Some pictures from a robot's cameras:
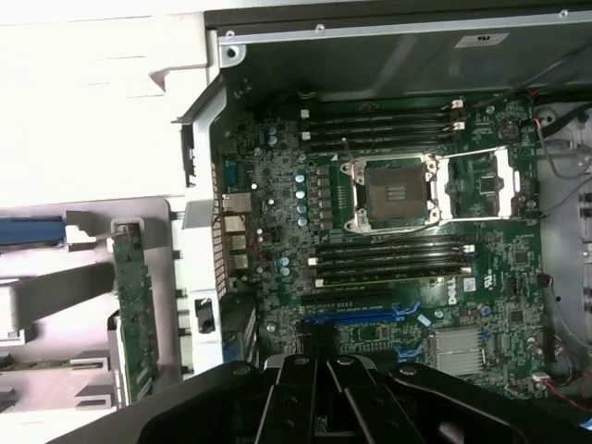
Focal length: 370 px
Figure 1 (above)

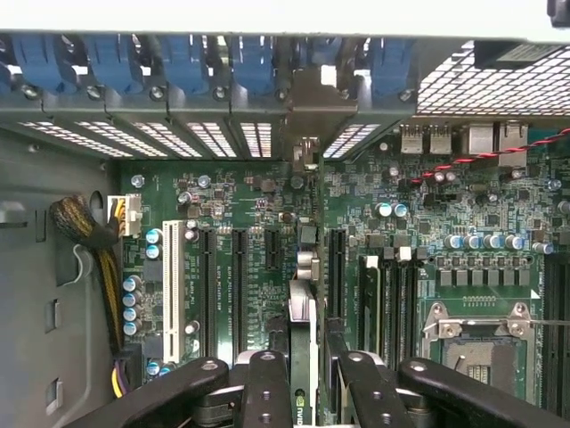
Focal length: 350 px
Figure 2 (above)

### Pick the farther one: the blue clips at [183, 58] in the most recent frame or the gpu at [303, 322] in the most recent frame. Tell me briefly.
Looks like the gpu.

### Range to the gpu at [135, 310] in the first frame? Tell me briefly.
Estimated at 31.2 centimeters.

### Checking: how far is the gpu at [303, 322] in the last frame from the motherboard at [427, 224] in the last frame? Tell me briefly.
13.1 centimeters or so.

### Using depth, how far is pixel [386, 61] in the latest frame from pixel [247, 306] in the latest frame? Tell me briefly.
Roughly 16.7 centimeters in a straight line.

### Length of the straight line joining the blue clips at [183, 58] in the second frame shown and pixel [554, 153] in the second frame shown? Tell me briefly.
Roughly 24.5 centimeters.

